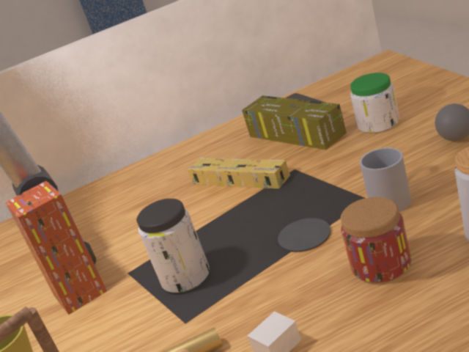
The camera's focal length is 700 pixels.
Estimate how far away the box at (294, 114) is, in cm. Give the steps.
Real size ≈ 9.3 cm
Edges: (291, 143), (296, 99)
Size in pixels = √((296 − 291)² + (143 − 99)²) = 44 px
Distance from the camera = focal length × real size ÷ size in pixels = 700 × 9.3 ÷ 44 = 148.0 cm
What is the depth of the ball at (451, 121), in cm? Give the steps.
Real size ≈ 6.5 cm
Edges: (451, 103), (451, 141)
Size in pixels = 141 − 103 = 38 px
Distance from the camera = focal length × real size ÷ size in pixels = 700 × 6.5 ÷ 38 = 119.7 cm
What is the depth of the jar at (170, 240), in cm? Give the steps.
Real size ≈ 14.5 cm
Edges: (155, 202), (190, 289)
Size in pixels = √((190 − 155)² + (289 − 202)²) = 94 px
Distance from the camera = focal length × real size ÷ size in pixels = 700 × 14.5 ÷ 94 = 108.0 cm
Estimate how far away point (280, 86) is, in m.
1.695
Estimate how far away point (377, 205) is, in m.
0.973
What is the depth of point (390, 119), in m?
1.340
